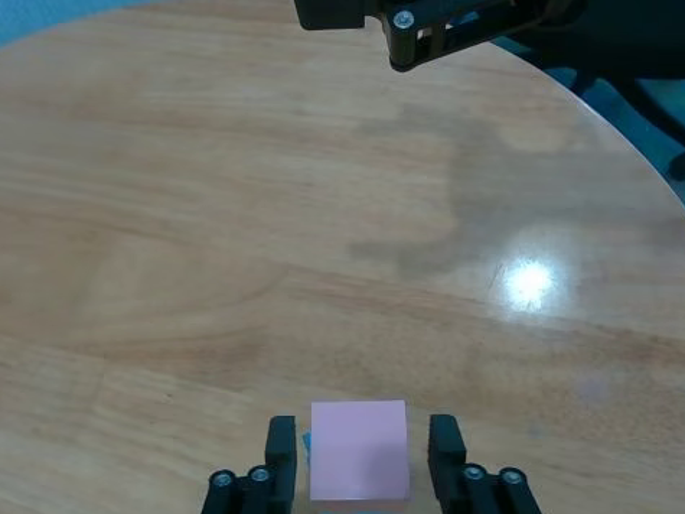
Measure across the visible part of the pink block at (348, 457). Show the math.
Real span ≈ 2.8 cm
Endpoints: (312, 458), (407, 456)
Span in the image = √((407 - 312)² + (458 - 456)²) = 95 px
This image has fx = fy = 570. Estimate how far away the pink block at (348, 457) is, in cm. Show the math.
Depth = focal length · real span / span in the image = 570 · 2.8 / 95 = 16.8 cm
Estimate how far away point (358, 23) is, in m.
0.147
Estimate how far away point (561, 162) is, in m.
0.326
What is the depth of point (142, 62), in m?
0.401
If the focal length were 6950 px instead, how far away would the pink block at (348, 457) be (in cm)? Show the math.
Depth = focal length · real span / span in the image = 6950 · 2.8 / 95 = 204.8 cm
